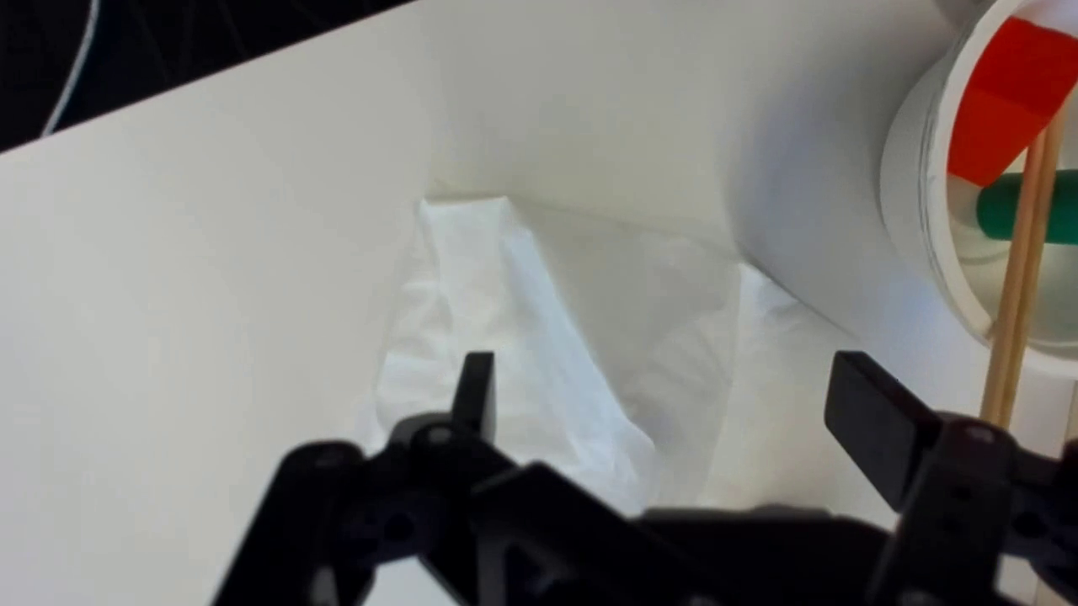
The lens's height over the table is 24.1 centimetres.
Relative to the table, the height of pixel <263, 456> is 0.0 centimetres.
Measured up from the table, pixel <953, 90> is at 5.3 centimetres.
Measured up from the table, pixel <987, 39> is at 5.3 centimetres.
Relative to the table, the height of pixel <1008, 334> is 5.8 centimetres.
